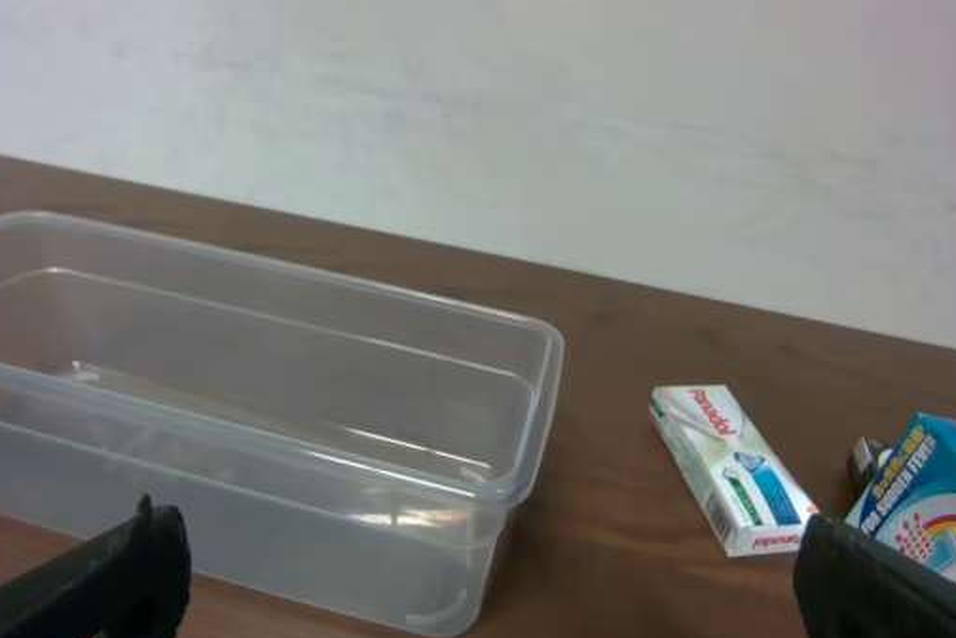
Operator: What's the along-axis gap between the gripper tips and the container at (x=128, y=363)? Report lengths in mm. Tell me briefly.
Robot: Looks like 262 millimeters.
Operator: Is the container at (x=128, y=363) rightward of where the gripper currently is? True or false?
Robot: False
